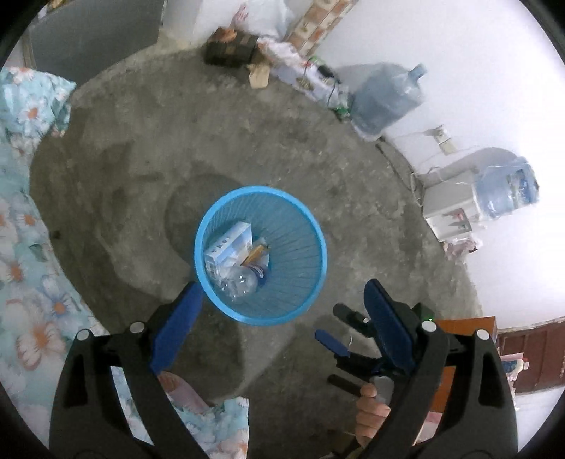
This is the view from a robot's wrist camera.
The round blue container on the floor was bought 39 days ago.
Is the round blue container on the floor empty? No, there are a few items inside it.
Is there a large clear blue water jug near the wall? Yes, a clear blue water jug is near the wall.
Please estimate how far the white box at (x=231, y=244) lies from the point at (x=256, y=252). 98 millimeters
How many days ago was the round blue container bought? It was bought 39 days ago.
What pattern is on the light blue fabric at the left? A floral pattern
